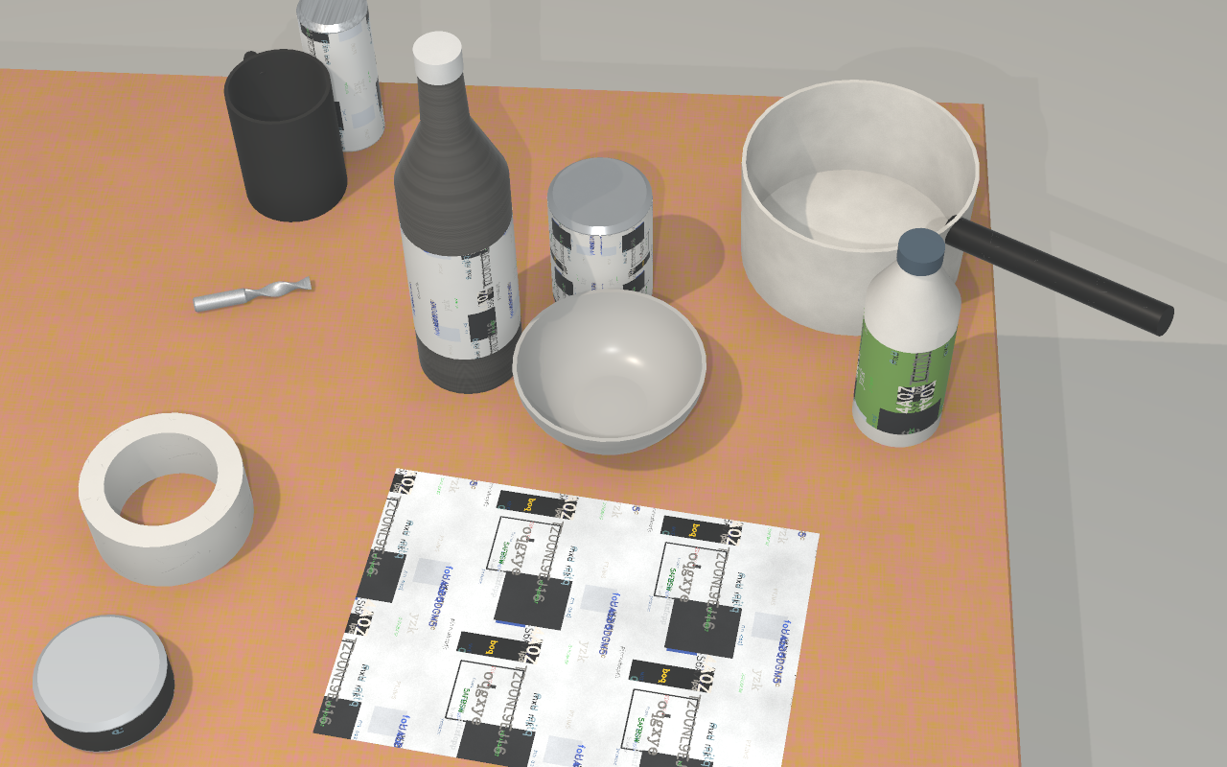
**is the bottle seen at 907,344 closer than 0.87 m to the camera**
no

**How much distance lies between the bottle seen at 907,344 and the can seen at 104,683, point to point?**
0.56 m

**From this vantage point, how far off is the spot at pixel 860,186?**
1.62 m

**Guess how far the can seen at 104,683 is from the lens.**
1.33 m

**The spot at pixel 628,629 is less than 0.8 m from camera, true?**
no

